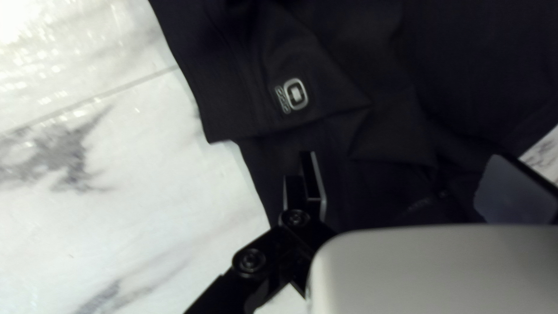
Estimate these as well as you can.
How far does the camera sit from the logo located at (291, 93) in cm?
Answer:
19 cm
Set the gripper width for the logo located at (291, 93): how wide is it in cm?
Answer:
2 cm
